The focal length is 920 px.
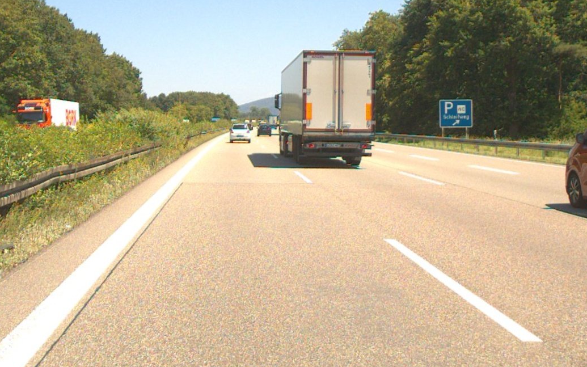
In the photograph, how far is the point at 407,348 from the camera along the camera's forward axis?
6.41 meters

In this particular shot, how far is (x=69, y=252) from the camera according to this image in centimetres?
1068

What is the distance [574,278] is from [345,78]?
22.4 m

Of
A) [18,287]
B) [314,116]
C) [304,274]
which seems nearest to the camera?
[18,287]

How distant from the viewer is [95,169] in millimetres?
20051

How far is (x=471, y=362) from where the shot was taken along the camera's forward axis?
6.11 metres

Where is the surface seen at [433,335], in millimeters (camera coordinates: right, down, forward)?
(1010, 1048, 6801)

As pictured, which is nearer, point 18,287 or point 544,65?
point 18,287

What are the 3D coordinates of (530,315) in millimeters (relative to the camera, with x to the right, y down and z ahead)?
(1912, 1010, 7609)

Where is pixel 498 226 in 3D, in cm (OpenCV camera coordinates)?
(314, 61, 1433)

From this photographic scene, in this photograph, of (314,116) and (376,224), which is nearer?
(376,224)

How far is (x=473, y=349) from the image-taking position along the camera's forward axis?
6.36 meters

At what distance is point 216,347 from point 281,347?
0.44 meters

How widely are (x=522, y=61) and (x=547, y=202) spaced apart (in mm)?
60882

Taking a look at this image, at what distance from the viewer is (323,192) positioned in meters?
20.7

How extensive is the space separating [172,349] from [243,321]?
1.01 metres

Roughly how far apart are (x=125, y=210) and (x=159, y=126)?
2020cm

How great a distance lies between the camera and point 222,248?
11425mm

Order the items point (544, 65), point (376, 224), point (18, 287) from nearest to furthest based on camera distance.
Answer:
point (18, 287) → point (376, 224) → point (544, 65)

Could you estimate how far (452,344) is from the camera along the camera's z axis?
6535 millimetres

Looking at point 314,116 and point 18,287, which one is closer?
point 18,287

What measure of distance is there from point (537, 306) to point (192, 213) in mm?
8549

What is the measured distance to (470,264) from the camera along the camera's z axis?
1033cm
